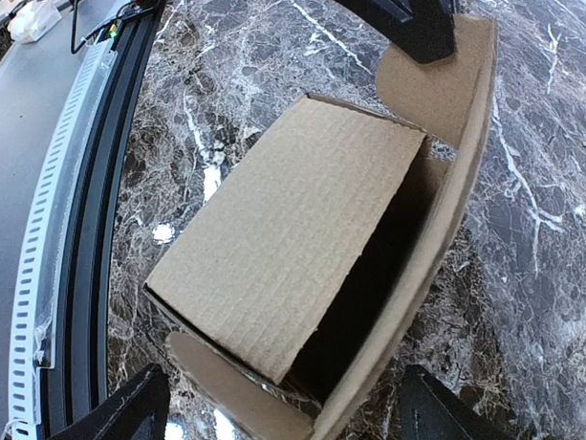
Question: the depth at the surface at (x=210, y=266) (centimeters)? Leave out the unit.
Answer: 10.3

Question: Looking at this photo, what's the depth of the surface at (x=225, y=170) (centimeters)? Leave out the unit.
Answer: 25.3

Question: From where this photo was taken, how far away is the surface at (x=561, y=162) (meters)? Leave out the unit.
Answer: 0.212

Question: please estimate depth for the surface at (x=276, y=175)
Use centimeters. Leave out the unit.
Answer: 11.7

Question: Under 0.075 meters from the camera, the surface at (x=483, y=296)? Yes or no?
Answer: No.

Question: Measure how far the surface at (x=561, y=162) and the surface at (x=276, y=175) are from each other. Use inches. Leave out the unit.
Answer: 10.1

